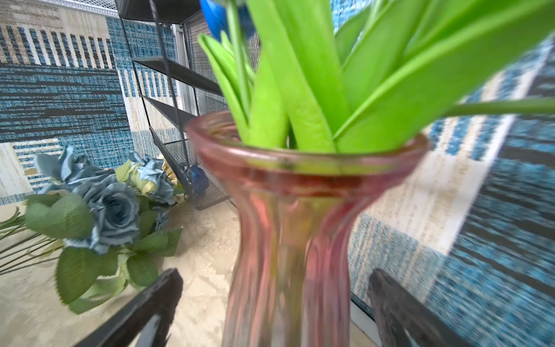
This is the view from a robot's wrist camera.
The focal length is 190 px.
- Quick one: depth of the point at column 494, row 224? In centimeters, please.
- 14.9 centimeters.
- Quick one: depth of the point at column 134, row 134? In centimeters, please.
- 54.5 centimeters.
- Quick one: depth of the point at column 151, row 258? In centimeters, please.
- 27.1 centimeters.
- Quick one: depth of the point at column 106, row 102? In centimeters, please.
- 48.7 centimeters.
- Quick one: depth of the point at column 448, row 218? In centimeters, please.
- 17.1 centimeters.
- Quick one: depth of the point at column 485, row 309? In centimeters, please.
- 16.2 centimeters.
